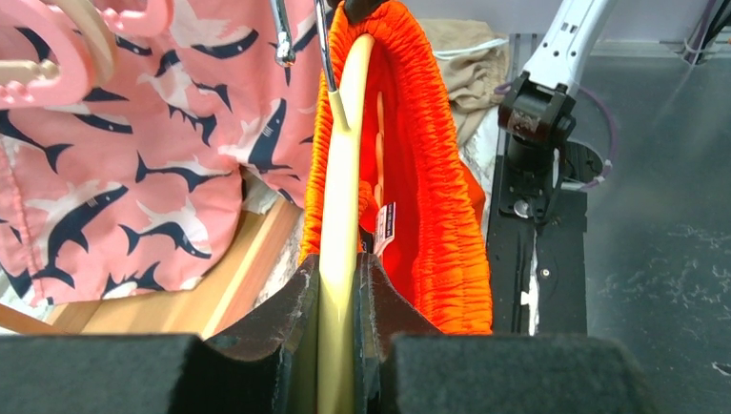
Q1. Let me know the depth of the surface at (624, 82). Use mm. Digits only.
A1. 684

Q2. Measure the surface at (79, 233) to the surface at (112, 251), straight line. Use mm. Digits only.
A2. 47

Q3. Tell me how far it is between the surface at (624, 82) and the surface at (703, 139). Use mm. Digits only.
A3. 153

